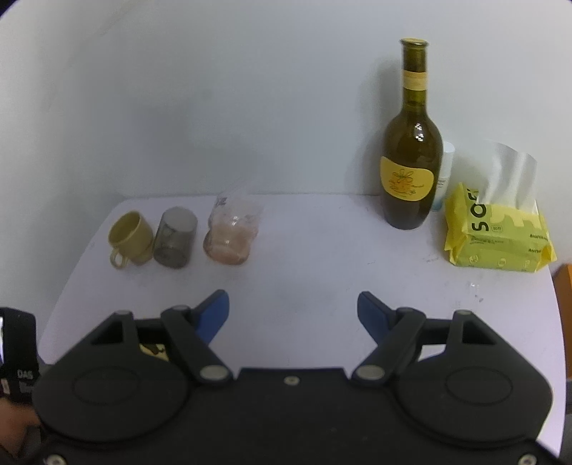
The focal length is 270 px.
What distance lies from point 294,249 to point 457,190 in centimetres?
25.2

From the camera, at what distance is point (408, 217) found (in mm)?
347

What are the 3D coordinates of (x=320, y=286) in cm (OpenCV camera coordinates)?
(3.5, 6.2, 33.8)

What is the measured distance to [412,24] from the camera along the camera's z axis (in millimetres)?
208

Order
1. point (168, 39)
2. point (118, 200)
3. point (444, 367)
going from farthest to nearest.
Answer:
point (118, 200) → point (168, 39) → point (444, 367)

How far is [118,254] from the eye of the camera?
1.401 feet

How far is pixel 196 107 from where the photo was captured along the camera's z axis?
0.350m

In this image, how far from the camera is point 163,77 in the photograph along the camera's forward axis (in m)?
0.306

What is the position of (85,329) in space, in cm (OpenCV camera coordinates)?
(-35.9, 15.6, 33.6)

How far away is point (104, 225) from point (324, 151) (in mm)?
508

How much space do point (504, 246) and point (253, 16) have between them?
0.417 m

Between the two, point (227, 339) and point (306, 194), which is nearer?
point (227, 339)

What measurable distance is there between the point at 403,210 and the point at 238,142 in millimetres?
268

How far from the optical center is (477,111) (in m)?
0.264

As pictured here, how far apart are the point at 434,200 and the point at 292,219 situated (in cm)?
22.5

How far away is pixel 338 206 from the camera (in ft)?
1.386

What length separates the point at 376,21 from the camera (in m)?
0.219

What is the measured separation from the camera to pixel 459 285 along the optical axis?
0.979 ft

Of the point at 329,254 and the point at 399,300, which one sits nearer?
the point at 399,300

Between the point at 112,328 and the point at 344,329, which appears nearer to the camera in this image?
the point at 112,328

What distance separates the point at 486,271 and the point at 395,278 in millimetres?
141

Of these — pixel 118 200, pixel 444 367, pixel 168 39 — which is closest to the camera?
pixel 444 367

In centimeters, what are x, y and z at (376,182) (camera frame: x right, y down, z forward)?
(13.4, -9.1, 41.0)
